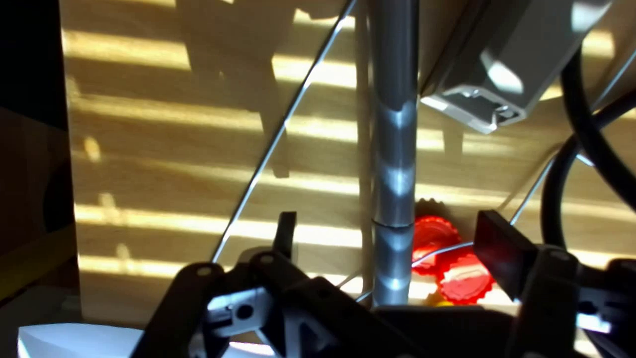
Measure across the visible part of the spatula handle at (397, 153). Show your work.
Physical size: about 1.7 cm
Edge pixels: (373, 153), (415, 153)
Apparent size = 415 - 373 = 42 px
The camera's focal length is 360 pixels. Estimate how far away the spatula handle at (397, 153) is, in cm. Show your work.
Distance from the camera = focal length * physical size / apparent size = 360 * 1.7 / 42 = 14.6 cm
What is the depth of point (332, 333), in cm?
8.0
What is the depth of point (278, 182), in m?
0.178
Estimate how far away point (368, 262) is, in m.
0.188
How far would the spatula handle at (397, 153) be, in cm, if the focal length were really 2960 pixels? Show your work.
Distance from the camera = focal length * physical size / apparent size = 2960 * 1.7 / 42 = 119.8 cm
